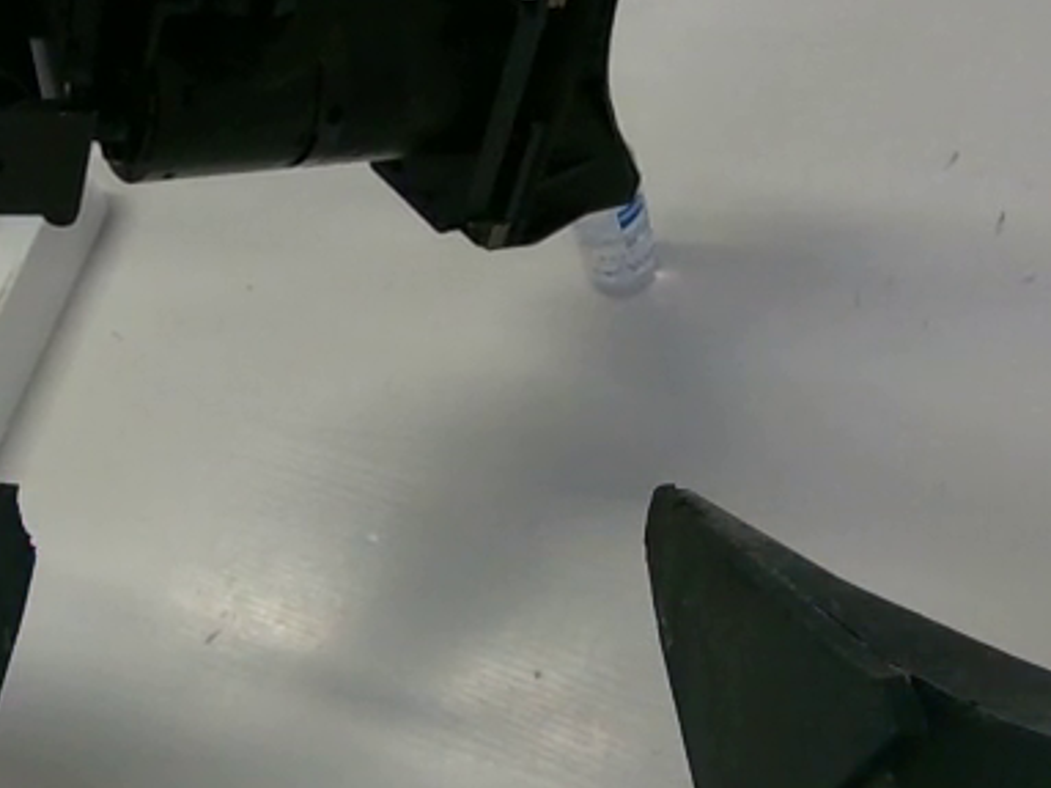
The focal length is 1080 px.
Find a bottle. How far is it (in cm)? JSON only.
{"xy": [616, 242], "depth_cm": 44.2}
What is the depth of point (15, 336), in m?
0.561
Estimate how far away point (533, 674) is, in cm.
42.3
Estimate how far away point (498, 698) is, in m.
0.424
